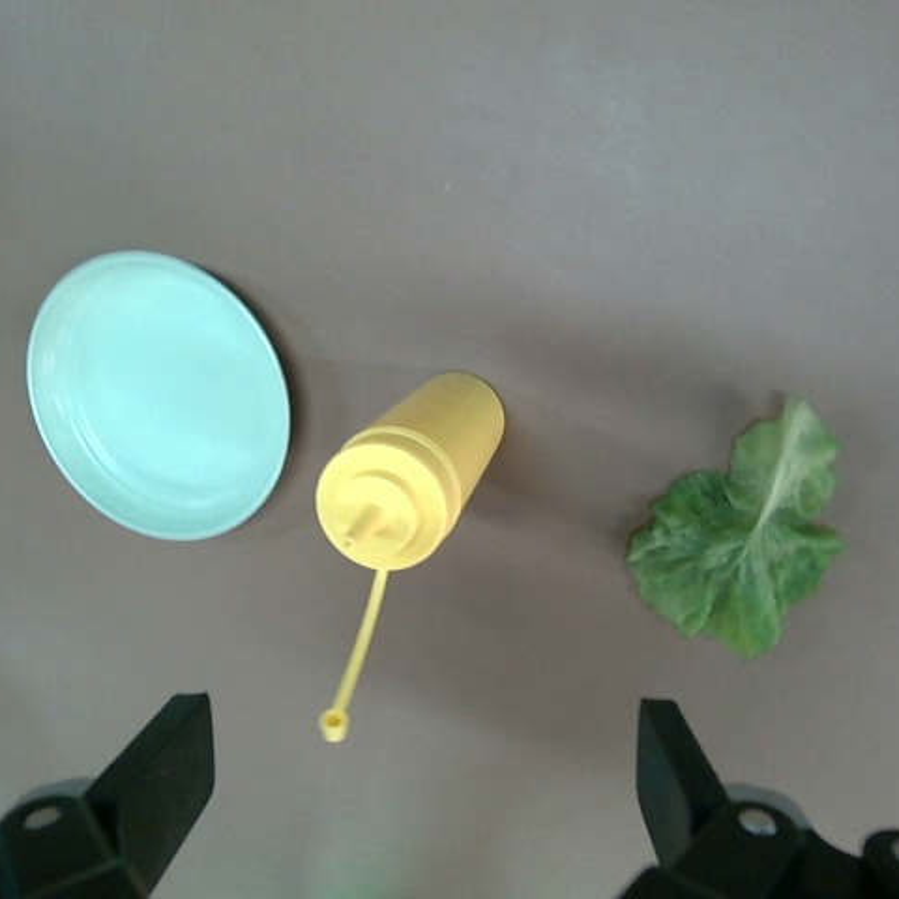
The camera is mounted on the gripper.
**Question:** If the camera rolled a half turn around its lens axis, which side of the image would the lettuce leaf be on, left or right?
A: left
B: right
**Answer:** A

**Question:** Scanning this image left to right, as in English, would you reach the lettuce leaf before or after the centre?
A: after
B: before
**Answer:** A

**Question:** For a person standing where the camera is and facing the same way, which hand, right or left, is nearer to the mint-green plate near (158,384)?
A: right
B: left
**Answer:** B

